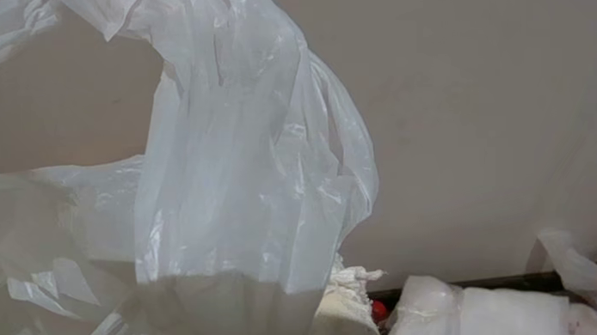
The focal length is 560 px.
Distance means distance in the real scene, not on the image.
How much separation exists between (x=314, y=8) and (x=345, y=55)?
0.069 meters

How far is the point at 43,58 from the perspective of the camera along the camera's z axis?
1.868 ft

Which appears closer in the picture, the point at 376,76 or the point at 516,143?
the point at 376,76

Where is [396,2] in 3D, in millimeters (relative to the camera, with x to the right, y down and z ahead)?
(98, -171, 626)

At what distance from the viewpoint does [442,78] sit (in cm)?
70.3

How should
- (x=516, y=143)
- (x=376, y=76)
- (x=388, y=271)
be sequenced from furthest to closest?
1. (x=388, y=271)
2. (x=516, y=143)
3. (x=376, y=76)

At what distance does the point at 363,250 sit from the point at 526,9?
1.283 ft

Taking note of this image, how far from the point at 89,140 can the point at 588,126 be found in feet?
2.112

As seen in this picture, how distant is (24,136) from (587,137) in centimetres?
72.8

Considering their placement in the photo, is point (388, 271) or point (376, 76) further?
point (388, 271)

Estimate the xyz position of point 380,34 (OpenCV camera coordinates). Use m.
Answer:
(0.085, -0.143, 0.647)

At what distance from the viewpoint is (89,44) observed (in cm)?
57.2

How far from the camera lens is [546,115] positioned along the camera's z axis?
30.51 inches

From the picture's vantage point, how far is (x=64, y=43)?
565 millimetres

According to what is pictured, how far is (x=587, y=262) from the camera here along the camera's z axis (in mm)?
883

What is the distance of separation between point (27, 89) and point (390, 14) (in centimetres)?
40.4

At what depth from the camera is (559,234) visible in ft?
3.055

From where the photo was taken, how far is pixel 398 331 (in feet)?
2.659

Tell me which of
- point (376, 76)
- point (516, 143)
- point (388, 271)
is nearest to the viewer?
point (376, 76)

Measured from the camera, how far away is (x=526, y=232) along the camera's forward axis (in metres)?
0.928

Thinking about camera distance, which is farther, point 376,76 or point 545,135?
point 545,135

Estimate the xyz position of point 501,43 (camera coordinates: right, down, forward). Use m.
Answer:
(0.223, -0.137, 0.689)

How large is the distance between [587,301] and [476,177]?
0.382 meters
